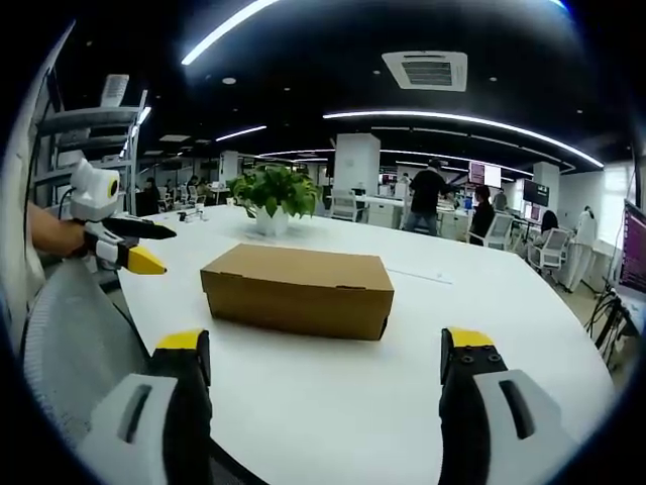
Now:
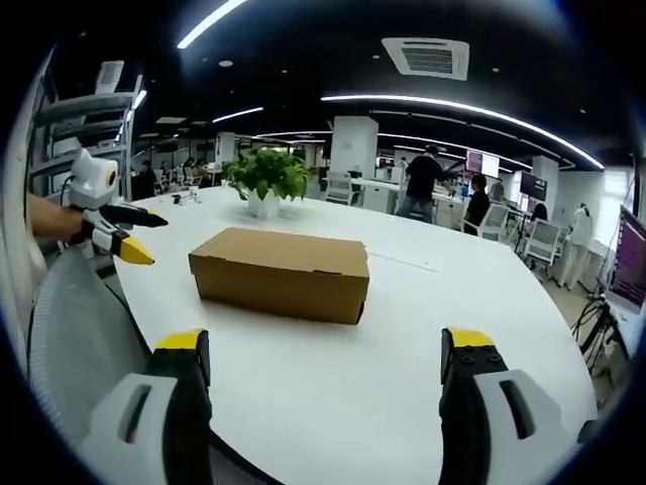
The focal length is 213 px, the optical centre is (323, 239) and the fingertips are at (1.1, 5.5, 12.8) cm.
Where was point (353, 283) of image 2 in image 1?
[377, 297]
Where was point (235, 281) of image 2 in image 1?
[251, 298]
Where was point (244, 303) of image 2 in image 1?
[260, 322]
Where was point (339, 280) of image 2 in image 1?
[362, 295]
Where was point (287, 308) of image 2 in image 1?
[305, 326]
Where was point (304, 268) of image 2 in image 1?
[326, 283]
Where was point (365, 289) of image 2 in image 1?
[390, 303]
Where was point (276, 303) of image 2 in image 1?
[294, 321]
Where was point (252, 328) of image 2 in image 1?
[269, 348]
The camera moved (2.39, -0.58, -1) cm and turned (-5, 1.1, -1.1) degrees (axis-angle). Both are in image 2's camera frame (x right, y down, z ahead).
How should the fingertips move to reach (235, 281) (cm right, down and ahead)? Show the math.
In image 1: (251, 298)
Lens distortion: too large to triangulate
Depth by eye ≈ 31.8 cm
Right of the camera ≈ -14.2 cm
Down from the camera ≈ 6.8 cm
Offset = (right, down, depth) − fingertips = (-14.2, 6.8, 31.8) − (1.1, 5.5, 12.8) = (-15.3, 1.3, 19.0) cm
Between the fingers? no
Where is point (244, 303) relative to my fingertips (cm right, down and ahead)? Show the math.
In image 1: (260, 322)
Lens distortion: too large to triangulate
Depth by eye ≈ 33.4 cm
Right of the camera ≈ -13.4 cm
Down from the camera ≈ 11.0 cm
Offset = (right, down, depth) − fingertips = (-13.4, 11.0, 33.4) − (1.1, 5.5, 12.8) = (-14.5, 5.5, 20.6) cm
Between the fingers? no
